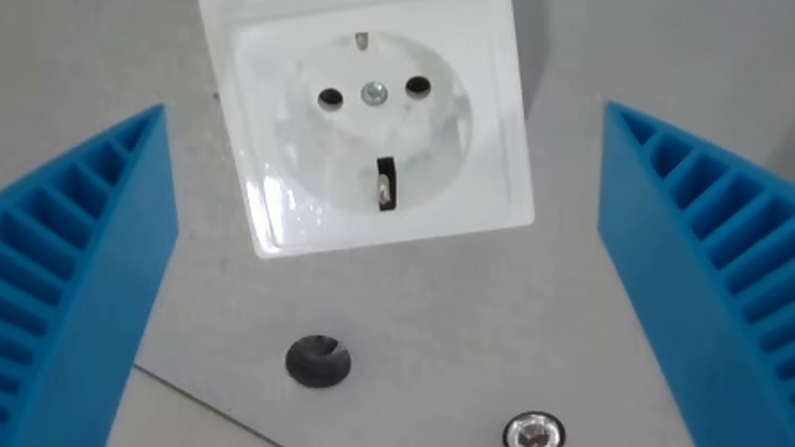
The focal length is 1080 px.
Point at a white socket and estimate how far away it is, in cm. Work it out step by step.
Location: (363, 38)
Edge pixels: (221, 102), (516, 60)
Span in the image = sqrt((516 - 221)**2 + (102 - 60)**2) = 298 px
Real span ~ 6.0 cm
Depth = focal length * real span / span in the image = 1080 * 6.0 / 298 = 21.7 cm
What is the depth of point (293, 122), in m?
0.226
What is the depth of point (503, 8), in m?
0.211
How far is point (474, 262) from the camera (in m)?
0.289
